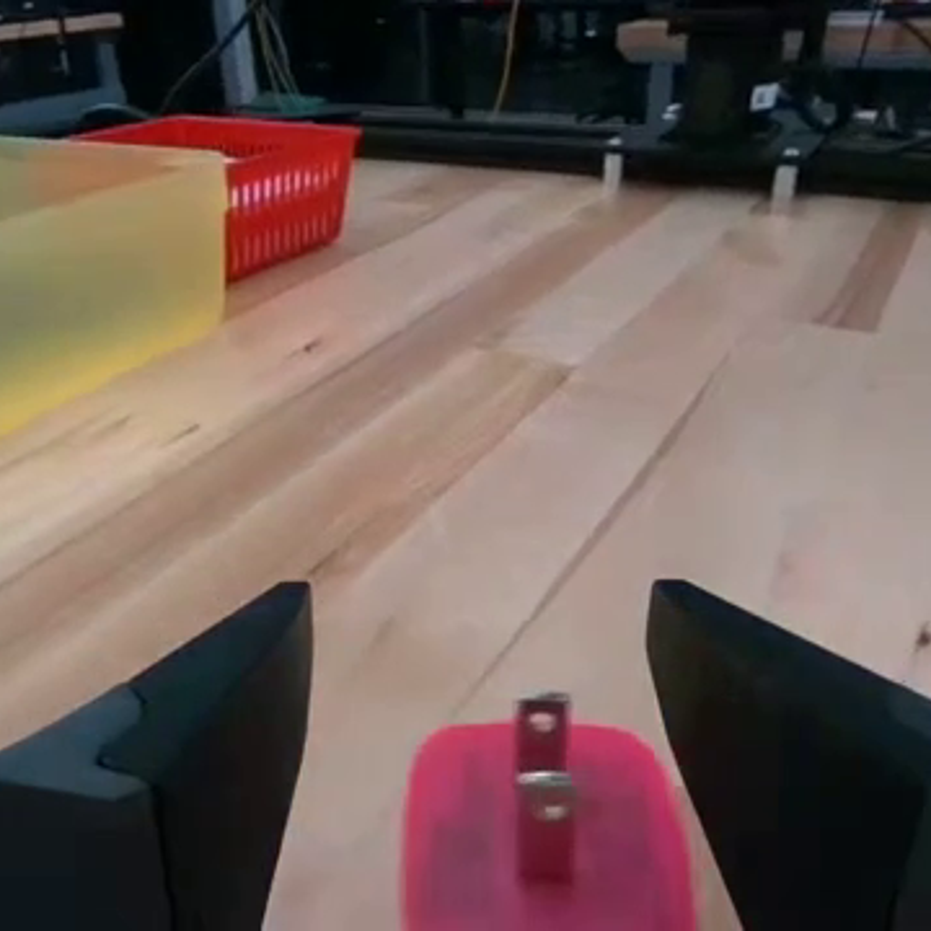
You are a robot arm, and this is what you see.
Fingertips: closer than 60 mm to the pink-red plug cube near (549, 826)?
Yes.
